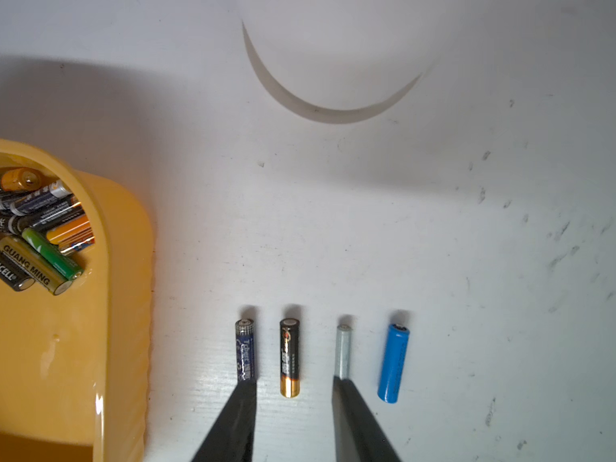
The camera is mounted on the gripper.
How far would my fingertips travel in a straight line to get to the blue battery at (396, 344) (inches)? Digits only.
=> 4.5
How far would my fingertips travel in a straight line to get to the black-and-copper battery at (289, 324) (inches)? Digits only.
=> 3.6
